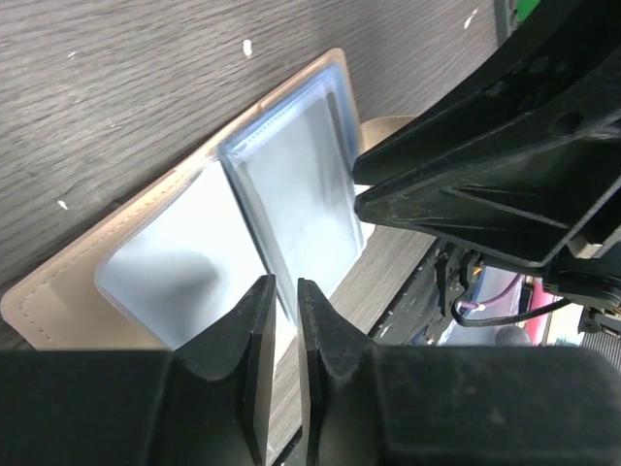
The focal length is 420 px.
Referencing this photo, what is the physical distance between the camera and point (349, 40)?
0.630ft

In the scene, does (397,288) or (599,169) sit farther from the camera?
(397,288)

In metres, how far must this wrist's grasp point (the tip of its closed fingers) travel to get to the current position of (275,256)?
0.022

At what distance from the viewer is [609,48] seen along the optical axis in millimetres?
152

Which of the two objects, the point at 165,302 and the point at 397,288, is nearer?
the point at 165,302

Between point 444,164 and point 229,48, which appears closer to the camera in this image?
point 229,48

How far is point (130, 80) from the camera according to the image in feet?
0.367

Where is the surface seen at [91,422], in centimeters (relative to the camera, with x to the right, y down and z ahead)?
(-1.6, 1.4, 3.0)

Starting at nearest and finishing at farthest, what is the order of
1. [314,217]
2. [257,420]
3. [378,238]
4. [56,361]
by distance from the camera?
[56,361] → [257,420] → [314,217] → [378,238]

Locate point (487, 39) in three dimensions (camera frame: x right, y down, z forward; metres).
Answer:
(0.145, -0.159, 0.349)

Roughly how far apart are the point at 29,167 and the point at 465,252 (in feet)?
1.215

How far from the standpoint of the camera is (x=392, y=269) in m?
0.288

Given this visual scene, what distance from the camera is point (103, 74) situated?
106mm

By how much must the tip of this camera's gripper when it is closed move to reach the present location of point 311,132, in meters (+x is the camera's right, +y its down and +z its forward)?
(0.010, -0.060, 0.023)

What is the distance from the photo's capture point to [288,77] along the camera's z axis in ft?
0.536

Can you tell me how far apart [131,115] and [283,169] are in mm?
62

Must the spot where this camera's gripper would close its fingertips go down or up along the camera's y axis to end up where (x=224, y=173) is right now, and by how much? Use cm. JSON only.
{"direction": "up", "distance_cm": 3.9}

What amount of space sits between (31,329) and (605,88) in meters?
0.176

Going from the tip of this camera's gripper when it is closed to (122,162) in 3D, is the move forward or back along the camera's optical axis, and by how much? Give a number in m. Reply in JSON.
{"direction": "back", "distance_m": 0.034}

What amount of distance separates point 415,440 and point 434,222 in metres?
0.157

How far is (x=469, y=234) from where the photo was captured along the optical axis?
180 millimetres

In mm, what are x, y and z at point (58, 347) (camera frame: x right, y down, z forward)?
(-68, 31, 109)

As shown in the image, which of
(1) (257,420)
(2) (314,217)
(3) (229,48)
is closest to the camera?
(1) (257,420)

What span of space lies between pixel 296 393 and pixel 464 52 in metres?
0.265

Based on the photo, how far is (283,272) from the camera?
175 mm

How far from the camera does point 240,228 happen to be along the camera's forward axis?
0.152 metres

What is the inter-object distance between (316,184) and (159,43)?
8.5cm
